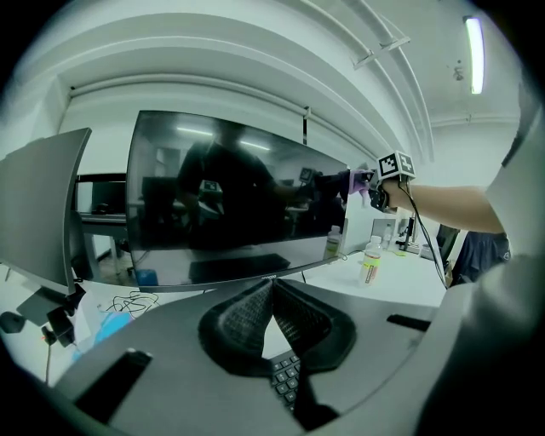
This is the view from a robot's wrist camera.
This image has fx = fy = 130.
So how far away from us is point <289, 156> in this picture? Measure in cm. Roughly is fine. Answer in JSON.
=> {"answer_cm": 31}
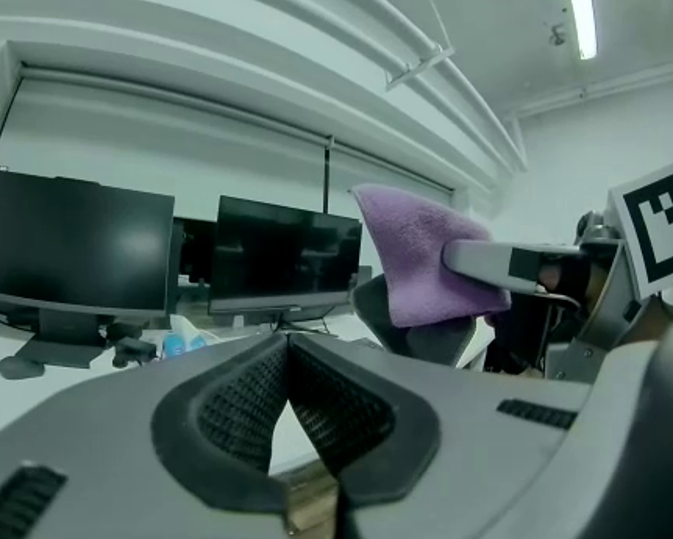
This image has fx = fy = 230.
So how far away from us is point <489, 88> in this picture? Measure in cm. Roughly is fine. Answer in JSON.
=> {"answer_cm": 188}
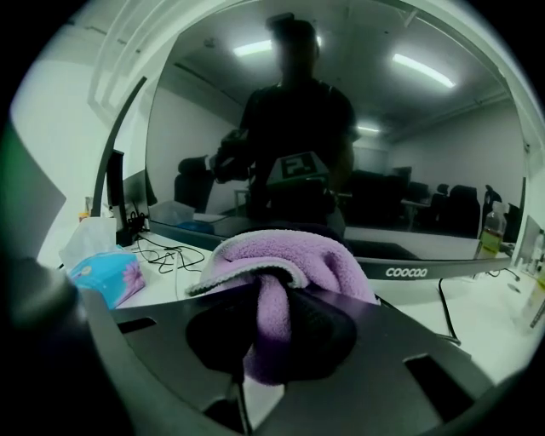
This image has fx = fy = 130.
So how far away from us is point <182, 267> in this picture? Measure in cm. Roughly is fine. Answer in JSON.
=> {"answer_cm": 25}
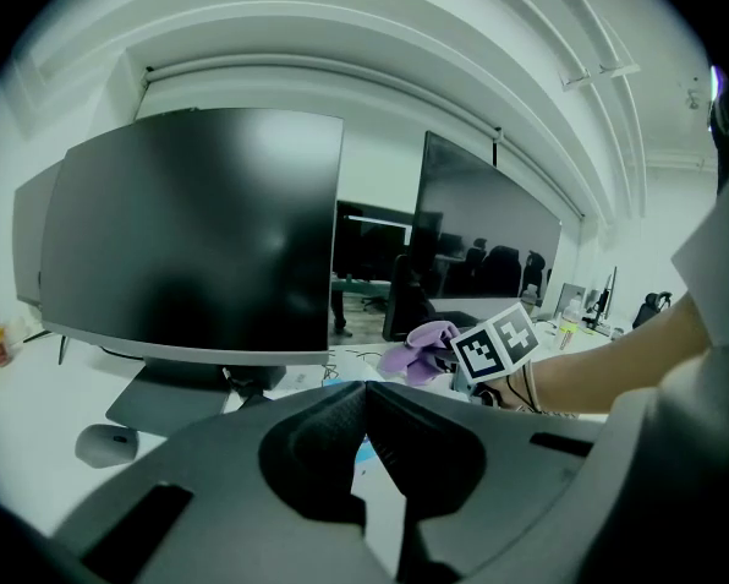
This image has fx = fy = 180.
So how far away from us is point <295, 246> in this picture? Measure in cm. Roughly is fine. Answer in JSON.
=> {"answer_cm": 20}
